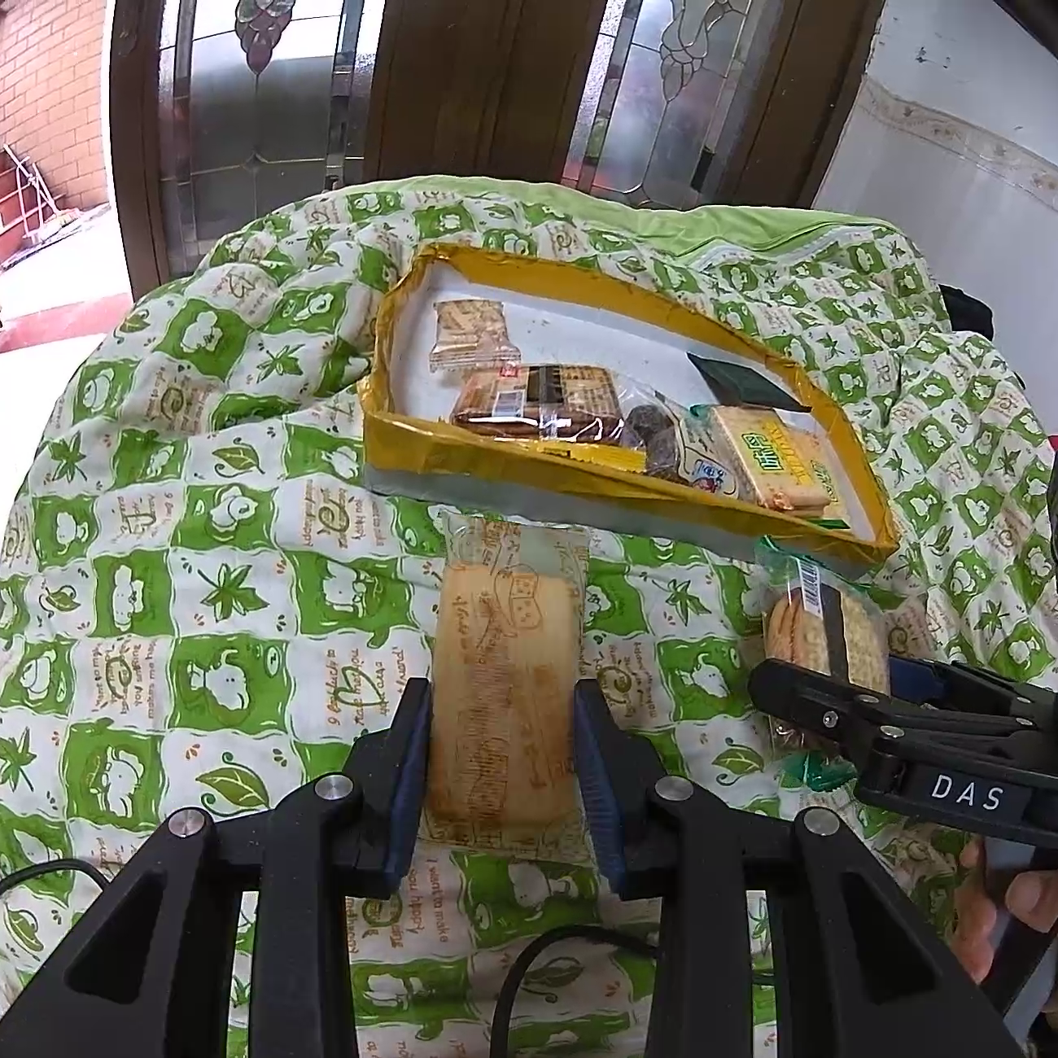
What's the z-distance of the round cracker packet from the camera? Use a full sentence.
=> Measured from the camera, the round cracker packet is 15.8 centimetres away.
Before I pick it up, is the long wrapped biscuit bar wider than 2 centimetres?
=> yes
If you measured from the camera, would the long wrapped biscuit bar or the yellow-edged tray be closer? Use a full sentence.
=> Of the yellow-edged tray and the long wrapped biscuit bar, the one nearer the lens is the long wrapped biscuit bar.
